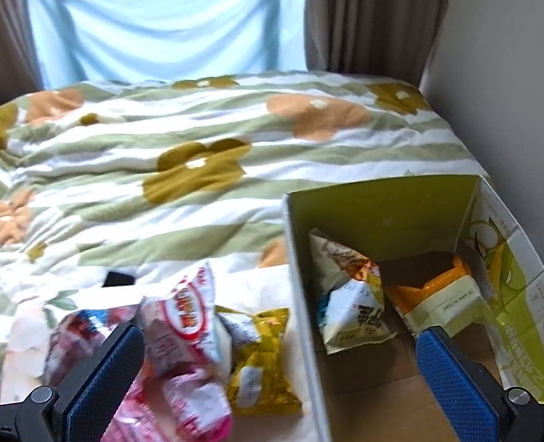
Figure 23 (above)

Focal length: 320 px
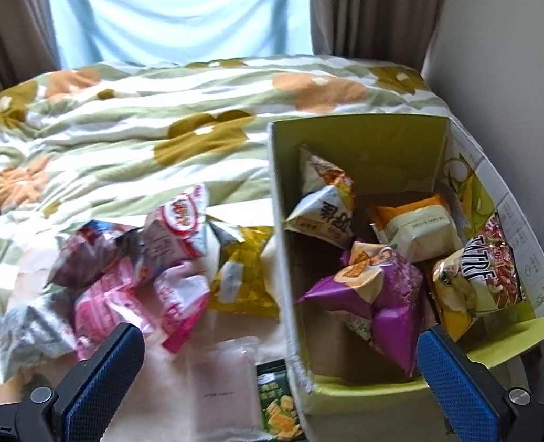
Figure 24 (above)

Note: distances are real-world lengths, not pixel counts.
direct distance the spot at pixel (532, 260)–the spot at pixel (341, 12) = 50.1 inches
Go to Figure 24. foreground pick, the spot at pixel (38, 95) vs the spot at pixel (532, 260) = the spot at pixel (532, 260)
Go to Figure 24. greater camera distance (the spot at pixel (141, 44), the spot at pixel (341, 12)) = the spot at pixel (141, 44)
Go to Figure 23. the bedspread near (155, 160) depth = 32.3 inches
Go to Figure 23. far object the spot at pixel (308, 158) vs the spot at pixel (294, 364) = the spot at pixel (308, 158)
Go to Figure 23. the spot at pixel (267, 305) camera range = 15.0 inches
